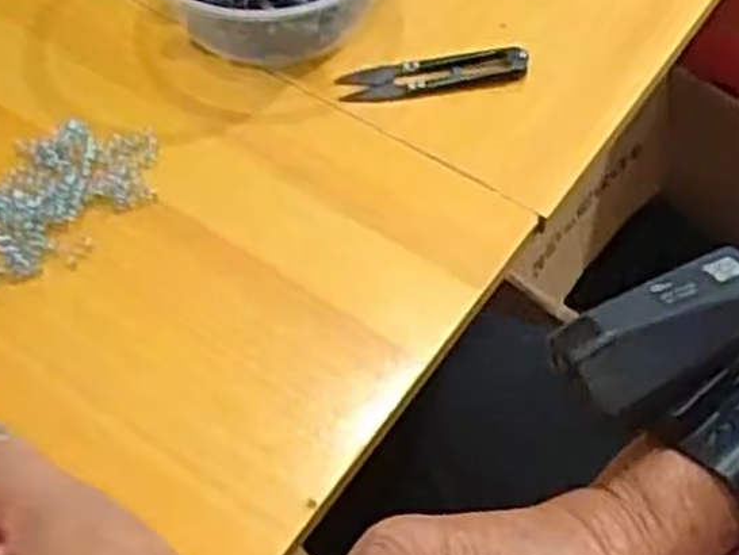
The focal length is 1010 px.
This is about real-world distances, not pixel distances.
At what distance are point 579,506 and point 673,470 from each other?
0.03m

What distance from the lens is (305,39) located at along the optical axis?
0.56m

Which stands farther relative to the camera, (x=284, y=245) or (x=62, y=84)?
(x=62, y=84)

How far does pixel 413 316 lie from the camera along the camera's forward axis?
479mm

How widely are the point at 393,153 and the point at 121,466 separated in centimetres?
21.0

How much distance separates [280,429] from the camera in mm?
449

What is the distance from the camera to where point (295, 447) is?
443mm

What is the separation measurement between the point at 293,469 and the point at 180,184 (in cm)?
16.7

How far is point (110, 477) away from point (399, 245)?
177 mm

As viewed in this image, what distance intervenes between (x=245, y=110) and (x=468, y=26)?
0.468ft

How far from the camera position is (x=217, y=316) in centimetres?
48.5

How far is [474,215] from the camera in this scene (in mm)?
513

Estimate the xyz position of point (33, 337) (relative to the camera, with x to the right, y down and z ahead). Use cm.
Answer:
(-15.6, 2.9, 47.9)

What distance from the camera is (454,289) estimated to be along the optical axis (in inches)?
19.08

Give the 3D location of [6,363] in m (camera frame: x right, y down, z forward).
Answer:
(-0.167, 0.041, 0.472)

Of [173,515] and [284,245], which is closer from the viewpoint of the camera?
[173,515]

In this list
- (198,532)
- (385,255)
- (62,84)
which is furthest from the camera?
(62,84)

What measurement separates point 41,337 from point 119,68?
6.63 inches

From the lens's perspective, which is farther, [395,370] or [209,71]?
[209,71]

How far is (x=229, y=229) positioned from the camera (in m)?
0.51

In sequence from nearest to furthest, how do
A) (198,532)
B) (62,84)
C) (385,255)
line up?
1. (198,532)
2. (385,255)
3. (62,84)

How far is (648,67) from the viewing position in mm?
556

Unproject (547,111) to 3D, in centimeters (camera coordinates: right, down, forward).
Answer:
(9.6, -8.8, 54.8)
